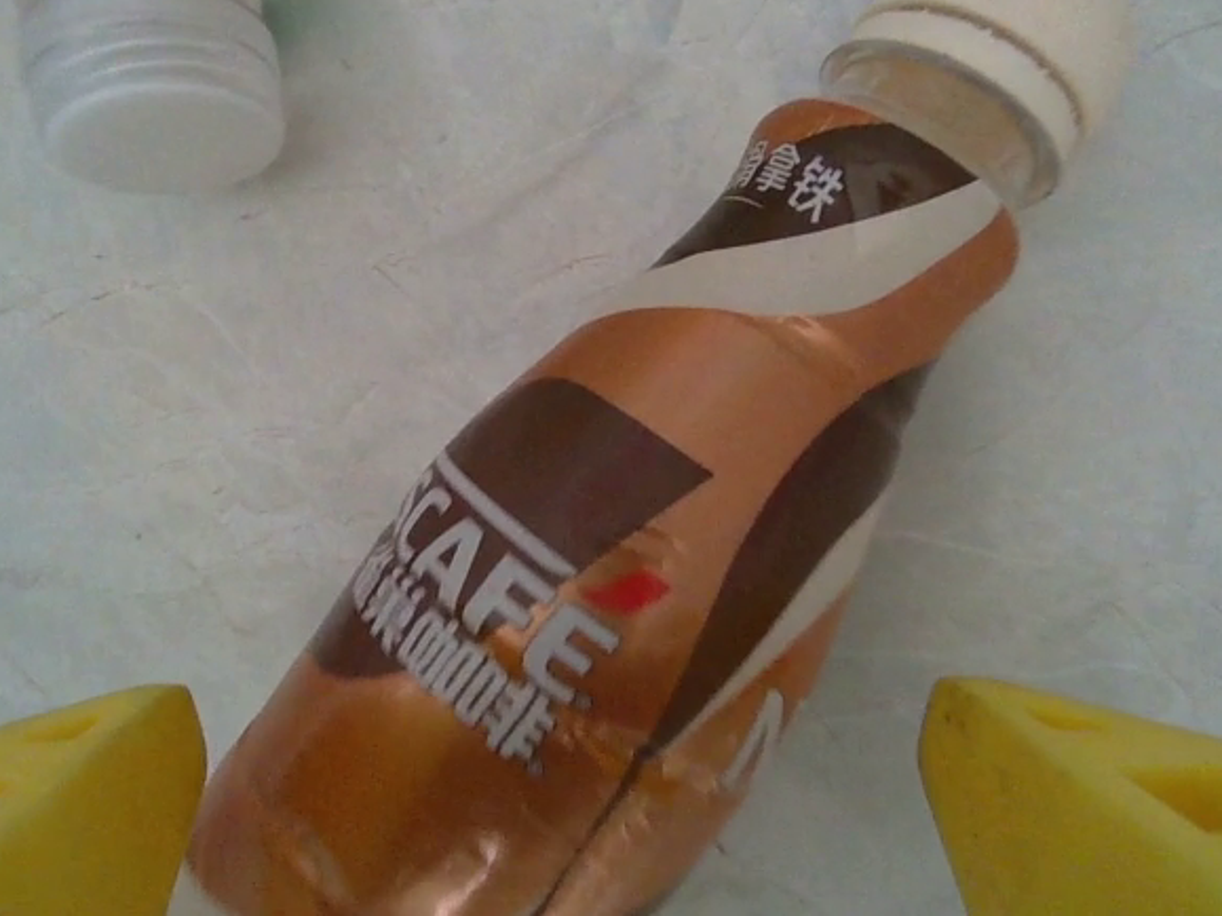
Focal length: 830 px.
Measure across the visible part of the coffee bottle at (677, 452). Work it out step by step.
True size: about 4.6 cm
Edge pixels: (542, 358), (856, 576)
Size in pixels = sqrt((856 - 542)^2 + (576 - 358)^2) = 382 px
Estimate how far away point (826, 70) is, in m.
0.108
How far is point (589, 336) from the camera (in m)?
0.103
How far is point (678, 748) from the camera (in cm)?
9.0
